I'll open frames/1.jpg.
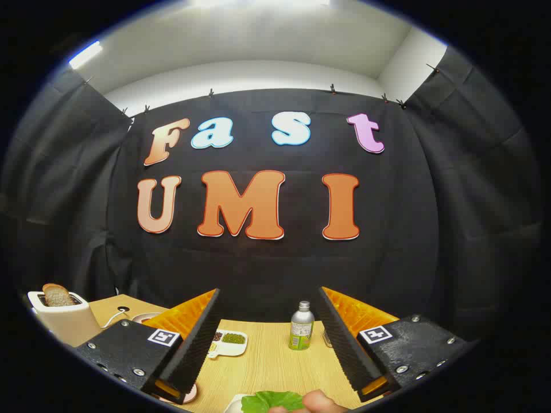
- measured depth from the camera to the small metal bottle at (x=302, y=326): 36 centimetres
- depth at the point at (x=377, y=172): 78 centimetres
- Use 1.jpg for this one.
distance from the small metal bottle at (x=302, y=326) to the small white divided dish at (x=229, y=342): 23 centimetres
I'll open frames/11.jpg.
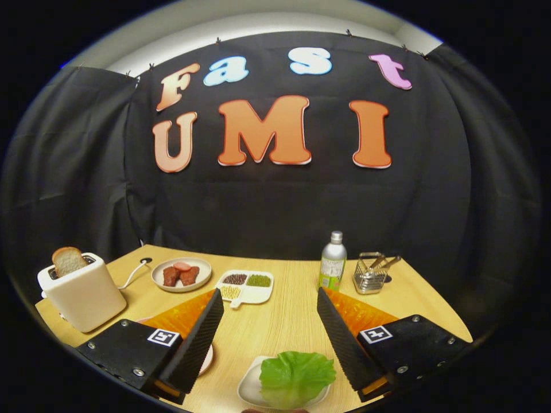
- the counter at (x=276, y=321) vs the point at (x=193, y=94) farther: the point at (x=193, y=94)
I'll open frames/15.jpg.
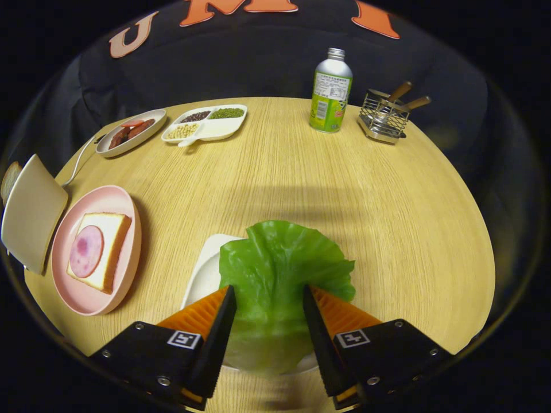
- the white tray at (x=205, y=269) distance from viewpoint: 16 centimetres
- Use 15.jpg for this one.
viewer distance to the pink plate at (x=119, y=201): 19 centimetres
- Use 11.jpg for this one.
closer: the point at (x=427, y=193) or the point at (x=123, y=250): the point at (x=427, y=193)
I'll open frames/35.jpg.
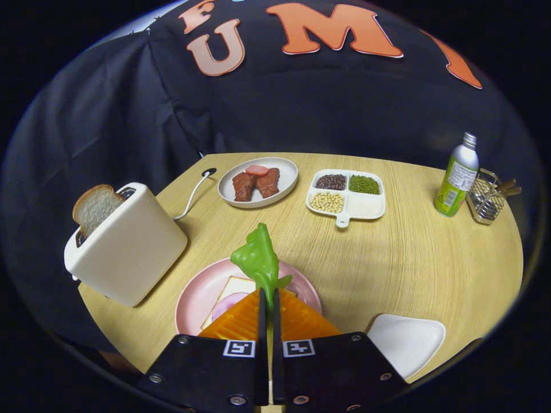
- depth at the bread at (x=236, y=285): 24 centimetres
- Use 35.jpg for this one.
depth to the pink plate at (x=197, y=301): 23 centimetres
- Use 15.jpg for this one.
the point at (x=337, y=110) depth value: 26 centimetres
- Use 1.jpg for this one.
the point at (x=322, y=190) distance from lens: 76 centimetres
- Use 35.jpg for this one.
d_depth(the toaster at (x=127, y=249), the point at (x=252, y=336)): 15 centimetres
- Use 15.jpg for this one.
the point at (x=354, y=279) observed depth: 16 centimetres
